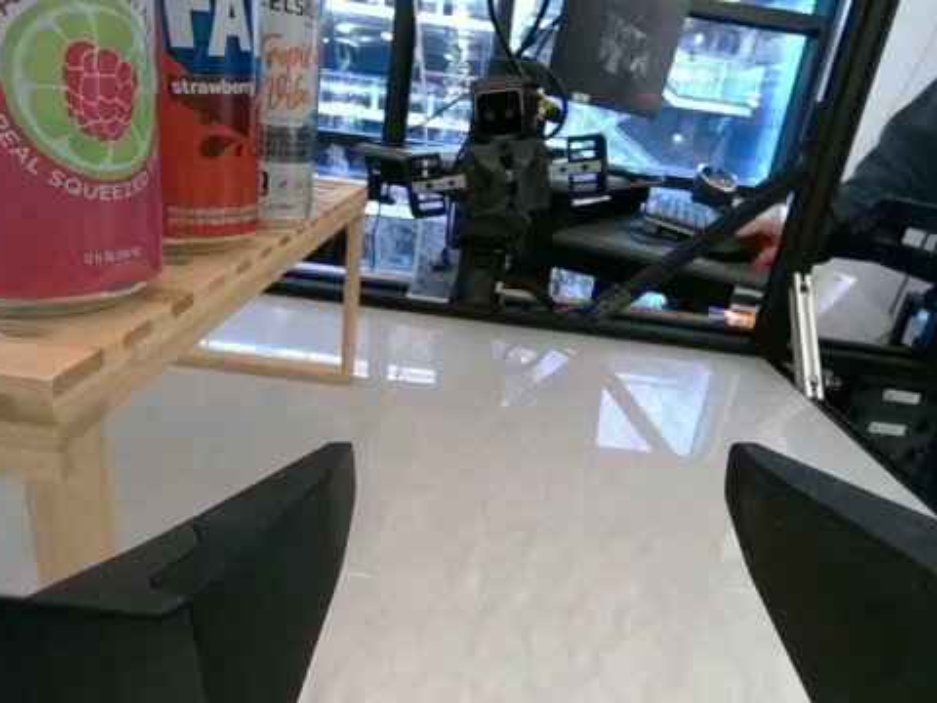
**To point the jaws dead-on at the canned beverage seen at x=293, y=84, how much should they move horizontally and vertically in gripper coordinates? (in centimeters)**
left by 9.6, then up by 7.5

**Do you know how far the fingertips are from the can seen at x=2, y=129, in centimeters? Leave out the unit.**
14.3

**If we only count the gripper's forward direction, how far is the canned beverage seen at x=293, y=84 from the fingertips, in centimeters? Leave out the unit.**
21.5

